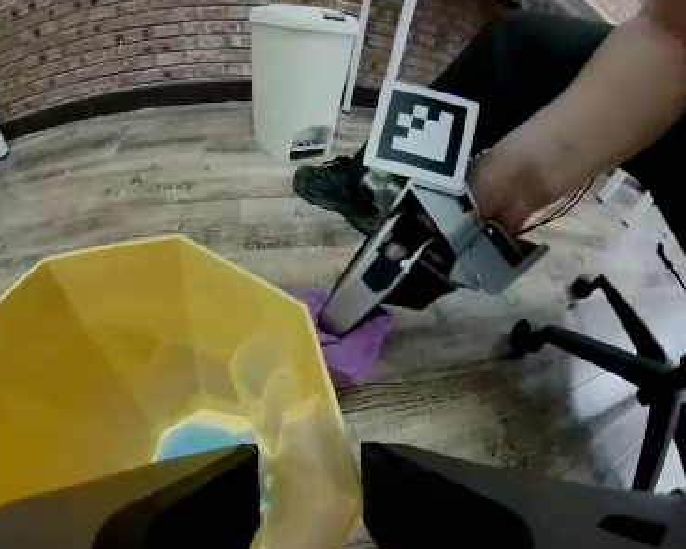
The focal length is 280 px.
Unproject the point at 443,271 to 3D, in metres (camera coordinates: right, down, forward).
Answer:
(0.092, -0.004, 0.254)

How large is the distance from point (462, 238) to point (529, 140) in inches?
3.86

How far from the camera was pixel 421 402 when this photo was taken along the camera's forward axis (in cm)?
41.3

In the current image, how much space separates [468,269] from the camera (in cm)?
20.3

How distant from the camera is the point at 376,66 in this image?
1.174 m

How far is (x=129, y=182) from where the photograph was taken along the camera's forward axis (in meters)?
0.635

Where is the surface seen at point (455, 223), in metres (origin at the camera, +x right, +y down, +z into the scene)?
(0.071, -0.033, 0.176)

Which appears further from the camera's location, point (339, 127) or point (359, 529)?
point (339, 127)

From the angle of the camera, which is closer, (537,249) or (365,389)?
(537,249)

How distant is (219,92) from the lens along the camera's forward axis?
3.492ft

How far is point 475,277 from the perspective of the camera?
204 mm

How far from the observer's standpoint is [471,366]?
0.476 metres

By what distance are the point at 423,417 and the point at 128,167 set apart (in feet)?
3.189

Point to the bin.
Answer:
(53, 385)

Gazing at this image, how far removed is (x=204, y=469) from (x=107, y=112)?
1.524 meters

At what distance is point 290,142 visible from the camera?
774mm

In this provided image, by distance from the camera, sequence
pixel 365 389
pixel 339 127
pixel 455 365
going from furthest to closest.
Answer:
pixel 339 127 → pixel 455 365 → pixel 365 389

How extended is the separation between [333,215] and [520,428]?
591mm
